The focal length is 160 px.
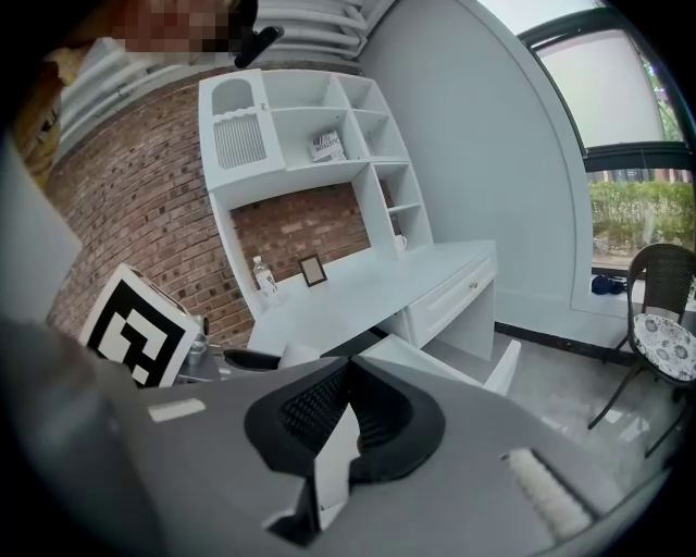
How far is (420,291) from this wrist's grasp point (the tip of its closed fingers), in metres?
0.355

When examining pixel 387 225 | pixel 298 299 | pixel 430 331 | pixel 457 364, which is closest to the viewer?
pixel 430 331

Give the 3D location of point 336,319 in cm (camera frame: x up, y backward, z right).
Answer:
(-10.8, -40.3, -3.3)

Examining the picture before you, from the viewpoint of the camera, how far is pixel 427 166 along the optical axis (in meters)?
0.921

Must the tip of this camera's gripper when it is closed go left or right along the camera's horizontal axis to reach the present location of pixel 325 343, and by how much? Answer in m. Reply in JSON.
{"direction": "left", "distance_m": 0.041}

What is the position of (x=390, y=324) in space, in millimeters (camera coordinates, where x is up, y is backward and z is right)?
(-139, -455, 119)

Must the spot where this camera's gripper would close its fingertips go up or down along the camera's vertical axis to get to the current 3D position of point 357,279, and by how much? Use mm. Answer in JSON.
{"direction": "up", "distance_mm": 41}

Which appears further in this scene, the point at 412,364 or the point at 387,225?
the point at 387,225

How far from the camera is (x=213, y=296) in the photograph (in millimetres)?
702

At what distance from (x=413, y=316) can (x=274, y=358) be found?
0.315m

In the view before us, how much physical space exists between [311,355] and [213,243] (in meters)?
0.873

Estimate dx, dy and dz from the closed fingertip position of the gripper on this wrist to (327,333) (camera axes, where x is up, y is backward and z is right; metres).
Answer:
(-0.072, -0.241, -0.041)

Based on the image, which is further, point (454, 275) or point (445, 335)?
point (445, 335)

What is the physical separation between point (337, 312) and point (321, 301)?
13.9 centimetres

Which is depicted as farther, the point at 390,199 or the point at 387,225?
the point at 390,199

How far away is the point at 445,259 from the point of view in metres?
0.579

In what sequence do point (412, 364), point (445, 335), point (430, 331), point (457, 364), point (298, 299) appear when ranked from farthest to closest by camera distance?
point (445, 335) → point (457, 364) → point (298, 299) → point (430, 331) → point (412, 364)

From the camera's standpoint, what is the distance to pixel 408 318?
38.2 centimetres

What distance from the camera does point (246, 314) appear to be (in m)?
0.778

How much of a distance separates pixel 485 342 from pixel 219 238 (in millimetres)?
1562

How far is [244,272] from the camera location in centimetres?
61.4

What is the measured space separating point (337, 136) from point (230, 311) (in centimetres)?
107.5

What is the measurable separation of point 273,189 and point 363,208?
480 mm

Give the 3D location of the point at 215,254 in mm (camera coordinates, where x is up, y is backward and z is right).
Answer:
(113, -694, -676)

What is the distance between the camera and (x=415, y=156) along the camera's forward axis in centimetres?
95.2

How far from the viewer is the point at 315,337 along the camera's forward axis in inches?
13.39

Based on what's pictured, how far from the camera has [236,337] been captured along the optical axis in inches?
29.86
